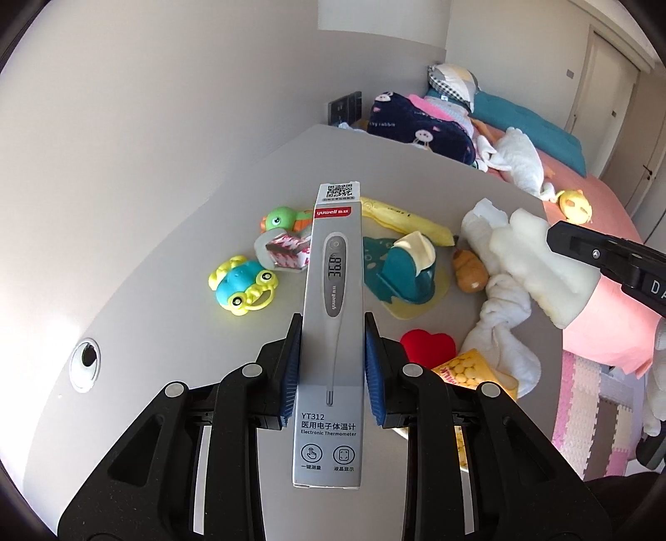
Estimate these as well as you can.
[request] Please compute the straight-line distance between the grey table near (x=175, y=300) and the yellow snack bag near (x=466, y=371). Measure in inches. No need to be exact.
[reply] I get 11 inches.
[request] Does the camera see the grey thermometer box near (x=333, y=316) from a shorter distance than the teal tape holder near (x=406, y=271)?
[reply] yes
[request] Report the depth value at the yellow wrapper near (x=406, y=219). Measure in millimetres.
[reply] About 270 millimetres from the camera.
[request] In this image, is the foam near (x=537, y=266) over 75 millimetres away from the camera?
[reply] yes
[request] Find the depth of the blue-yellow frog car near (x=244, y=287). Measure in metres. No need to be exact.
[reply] I'd estimate 0.21 metres.
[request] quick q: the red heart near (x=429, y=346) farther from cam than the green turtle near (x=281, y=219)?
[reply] no
